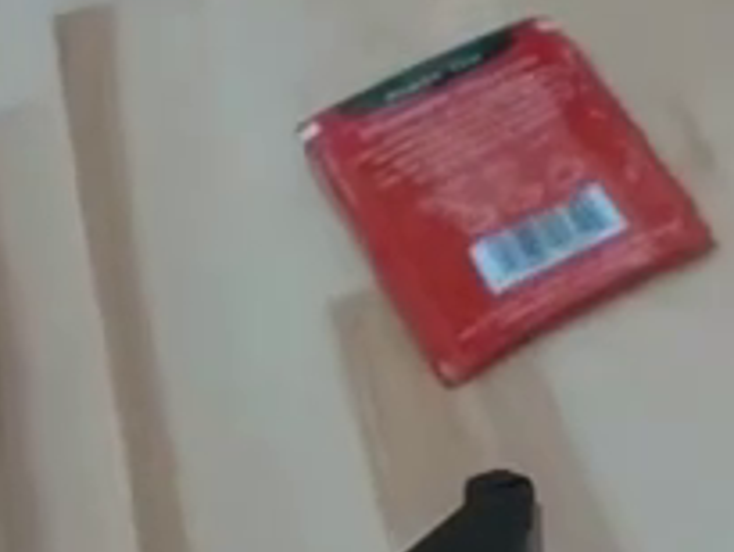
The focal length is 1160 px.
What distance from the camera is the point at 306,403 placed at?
0.761 ft

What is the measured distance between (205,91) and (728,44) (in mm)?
121

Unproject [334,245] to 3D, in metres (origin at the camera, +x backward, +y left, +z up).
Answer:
(-0.251, 0.006, 0.006)

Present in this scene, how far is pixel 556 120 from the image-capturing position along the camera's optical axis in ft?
0.83

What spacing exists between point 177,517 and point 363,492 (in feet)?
0.11

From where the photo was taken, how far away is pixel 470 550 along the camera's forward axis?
0.09m

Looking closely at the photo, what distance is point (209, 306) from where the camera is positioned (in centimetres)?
24.8

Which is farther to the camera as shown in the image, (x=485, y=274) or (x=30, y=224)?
(x=30, y=224)

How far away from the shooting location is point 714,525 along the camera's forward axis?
20.3cm

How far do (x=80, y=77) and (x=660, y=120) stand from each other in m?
0.13

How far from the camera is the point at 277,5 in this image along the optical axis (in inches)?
11.46

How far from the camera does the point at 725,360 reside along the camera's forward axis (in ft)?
0.72

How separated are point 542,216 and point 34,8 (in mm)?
140

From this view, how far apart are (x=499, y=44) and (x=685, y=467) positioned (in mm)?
110

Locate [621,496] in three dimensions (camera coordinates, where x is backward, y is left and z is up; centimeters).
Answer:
(-20.9, -4.7, -4.1)

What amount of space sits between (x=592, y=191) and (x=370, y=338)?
56 mm

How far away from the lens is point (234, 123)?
0.27 metres

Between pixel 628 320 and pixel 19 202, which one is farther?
pixel 19 202

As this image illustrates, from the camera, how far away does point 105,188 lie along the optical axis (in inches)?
10.59

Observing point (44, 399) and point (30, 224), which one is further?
point (30, 224)

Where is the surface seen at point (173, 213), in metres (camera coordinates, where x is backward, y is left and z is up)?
(-0.262, 0.040, 0.013)
